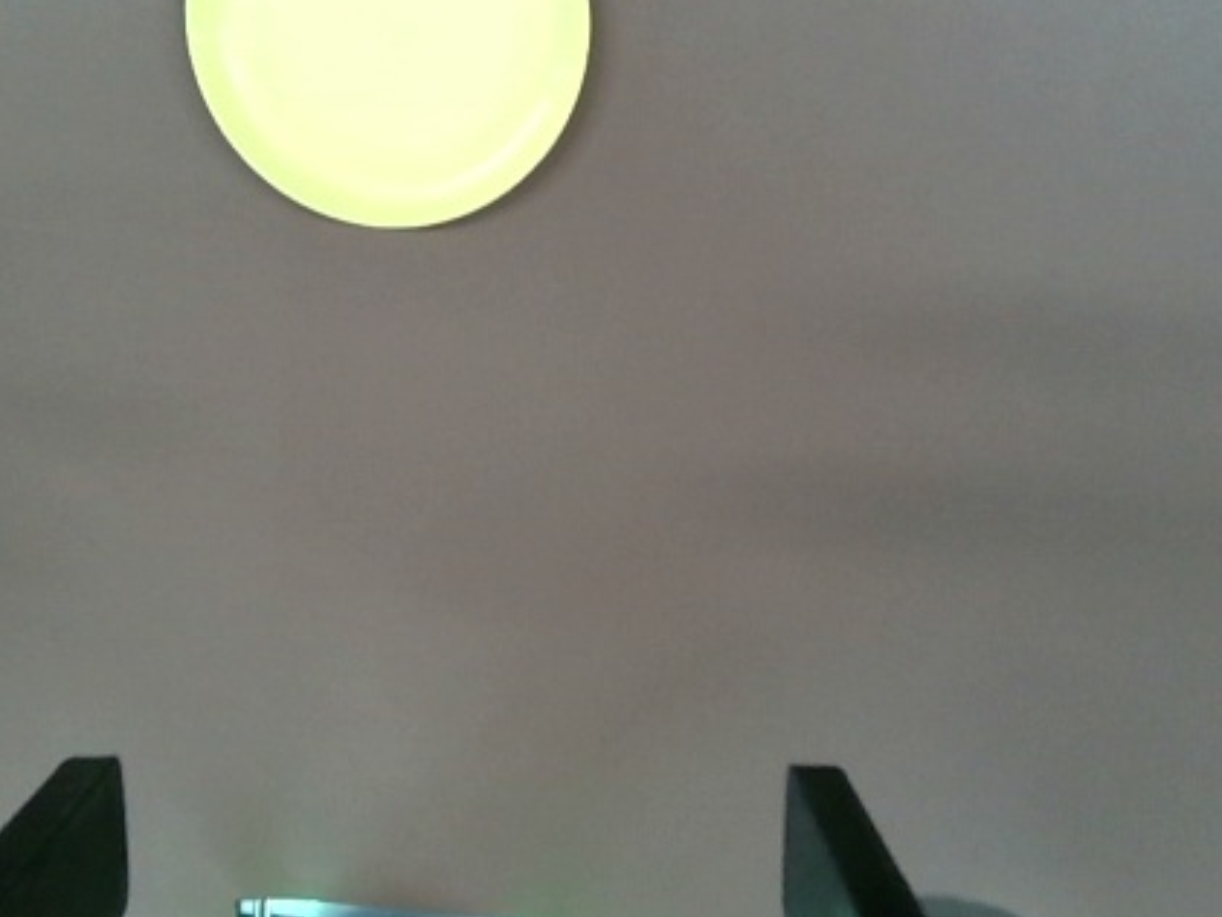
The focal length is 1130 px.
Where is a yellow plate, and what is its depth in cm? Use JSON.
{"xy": [390, 18], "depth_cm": 52.2}
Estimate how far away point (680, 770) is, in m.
0.653
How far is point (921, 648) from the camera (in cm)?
62.4
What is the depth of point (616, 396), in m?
0.581
